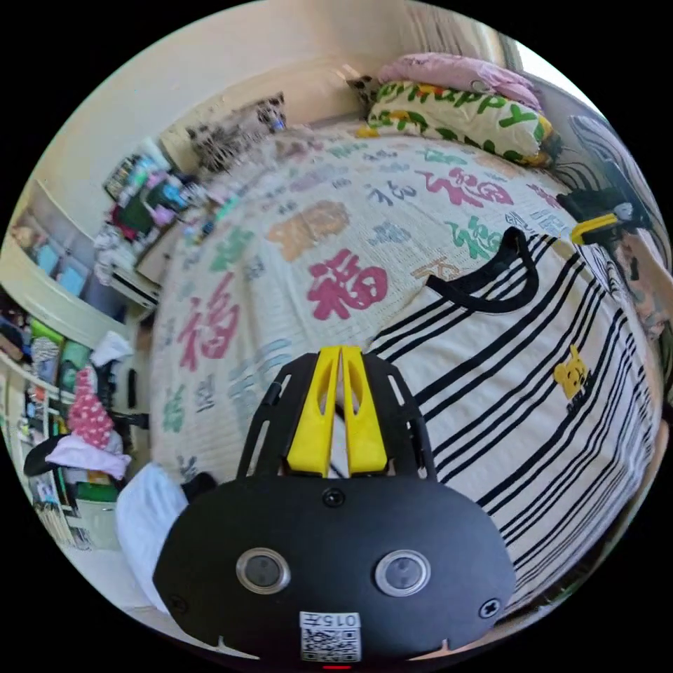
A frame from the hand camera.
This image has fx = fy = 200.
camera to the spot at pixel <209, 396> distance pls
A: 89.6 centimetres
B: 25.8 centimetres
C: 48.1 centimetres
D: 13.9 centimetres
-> B
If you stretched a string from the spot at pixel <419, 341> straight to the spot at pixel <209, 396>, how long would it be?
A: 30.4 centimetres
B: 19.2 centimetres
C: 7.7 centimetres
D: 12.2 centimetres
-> A
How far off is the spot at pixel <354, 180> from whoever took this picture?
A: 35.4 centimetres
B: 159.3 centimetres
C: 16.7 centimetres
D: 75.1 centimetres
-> A
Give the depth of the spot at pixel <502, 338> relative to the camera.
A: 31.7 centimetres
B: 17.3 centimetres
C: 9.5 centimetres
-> B
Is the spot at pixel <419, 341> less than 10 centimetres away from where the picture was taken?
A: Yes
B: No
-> B
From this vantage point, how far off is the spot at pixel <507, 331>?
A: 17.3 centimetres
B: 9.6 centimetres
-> A
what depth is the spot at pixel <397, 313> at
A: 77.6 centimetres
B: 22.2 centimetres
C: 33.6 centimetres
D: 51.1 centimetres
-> B
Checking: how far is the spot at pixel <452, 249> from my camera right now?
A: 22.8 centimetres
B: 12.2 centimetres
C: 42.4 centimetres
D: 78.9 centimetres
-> A
